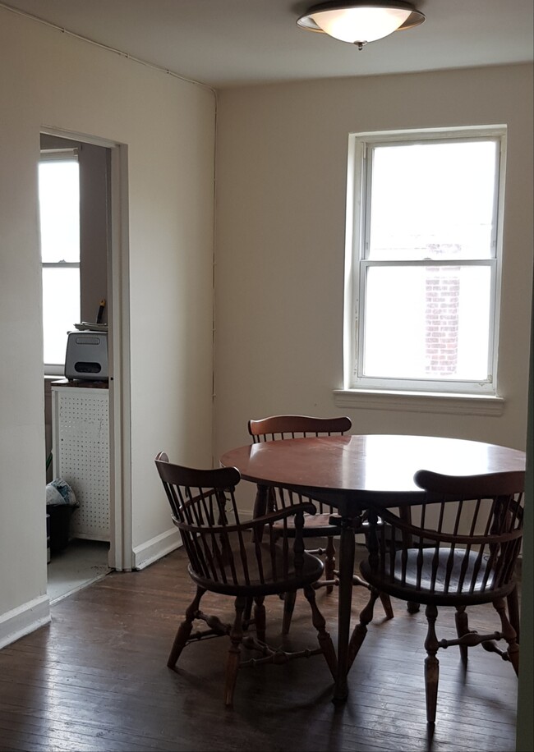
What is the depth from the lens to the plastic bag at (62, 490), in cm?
470.7
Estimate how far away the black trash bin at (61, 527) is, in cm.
467.6
